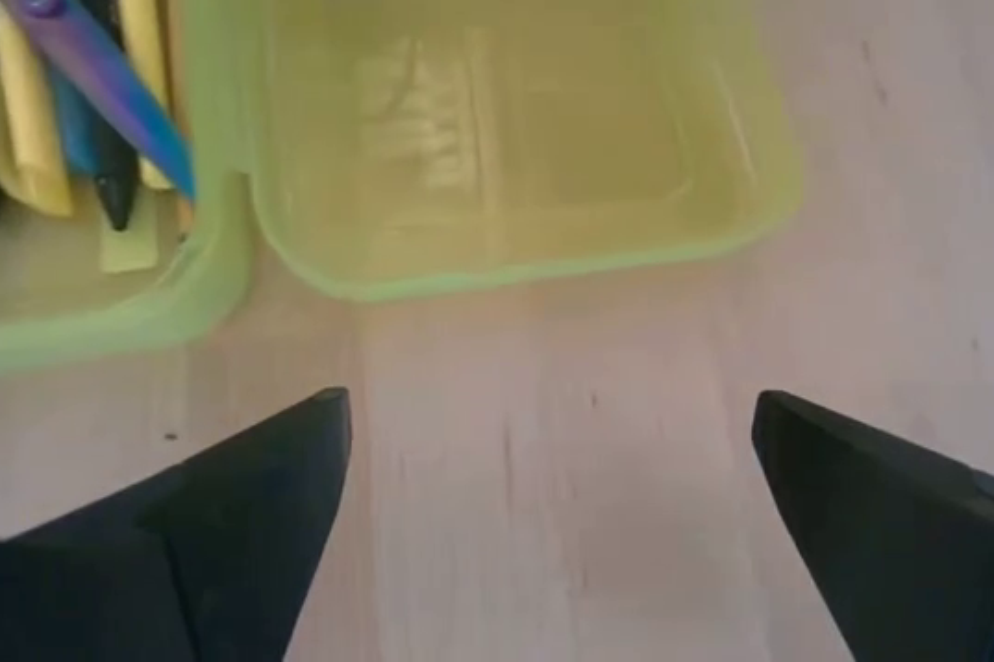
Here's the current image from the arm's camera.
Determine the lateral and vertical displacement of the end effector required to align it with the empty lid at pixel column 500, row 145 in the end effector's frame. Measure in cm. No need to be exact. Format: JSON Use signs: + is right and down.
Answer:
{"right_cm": -1, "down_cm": -4}
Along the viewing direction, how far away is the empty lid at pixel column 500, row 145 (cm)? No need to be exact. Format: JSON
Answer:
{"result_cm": 17}
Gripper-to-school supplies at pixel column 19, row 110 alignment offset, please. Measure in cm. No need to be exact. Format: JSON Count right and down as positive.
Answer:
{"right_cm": -14, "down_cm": -5}
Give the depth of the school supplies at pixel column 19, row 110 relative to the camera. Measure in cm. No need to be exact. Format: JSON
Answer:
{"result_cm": 16}
